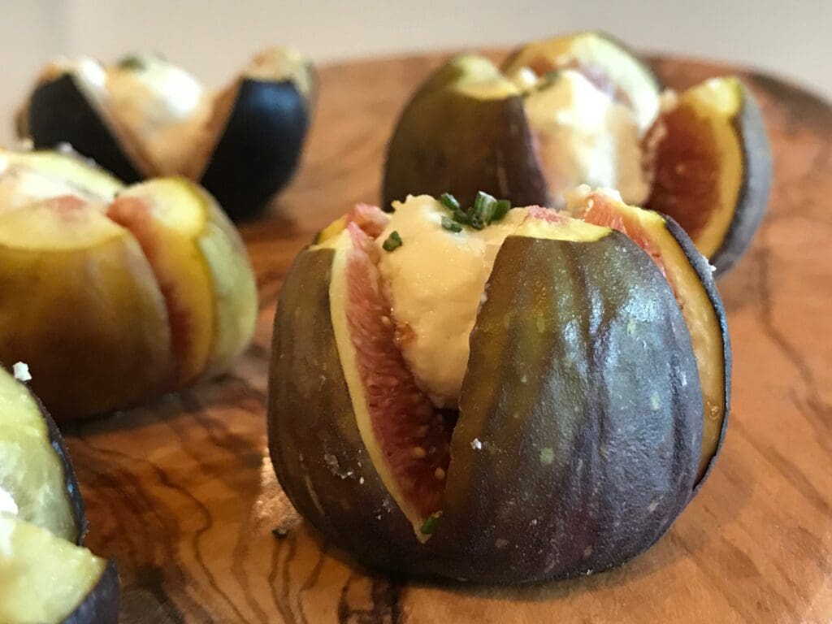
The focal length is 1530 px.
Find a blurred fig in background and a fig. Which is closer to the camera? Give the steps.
Blurred fig in background: pixel (589, 138), depth: about 22.5 cm
Fig: pixel (491, 385), depth: about 16.1 cm
Depths: 16.1 < 22.5
Closer to the camera: fig
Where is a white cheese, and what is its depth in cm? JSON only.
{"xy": [439, 288], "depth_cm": 17.0}
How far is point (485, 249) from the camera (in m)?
0.17
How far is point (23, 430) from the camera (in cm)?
16.2
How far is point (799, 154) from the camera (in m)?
0.29
